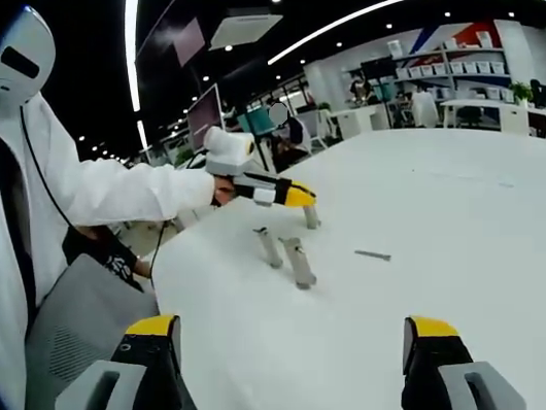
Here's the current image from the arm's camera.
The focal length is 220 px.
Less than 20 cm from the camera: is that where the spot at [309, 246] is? nope
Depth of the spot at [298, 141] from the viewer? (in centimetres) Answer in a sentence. The distance between the lens and the spot at [298, 141] is 256.6 cm.
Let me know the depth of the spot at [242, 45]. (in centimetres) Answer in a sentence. From the viewpoint of this photo, the spot at [242, 45] is 338.0 cm away.
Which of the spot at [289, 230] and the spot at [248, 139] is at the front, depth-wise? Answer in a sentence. Looking at the spot at [289, 230] and the spot at [248, 139], what sits nearer the lens is the spot at [248, 139].
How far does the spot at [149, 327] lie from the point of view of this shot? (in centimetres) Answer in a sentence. The camera's distance to the spot at [149, 327] comes out to 11.3 cm.
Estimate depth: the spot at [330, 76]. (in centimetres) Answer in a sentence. The distance between the lens and the spot at [330, 76] is 518.6 cm.
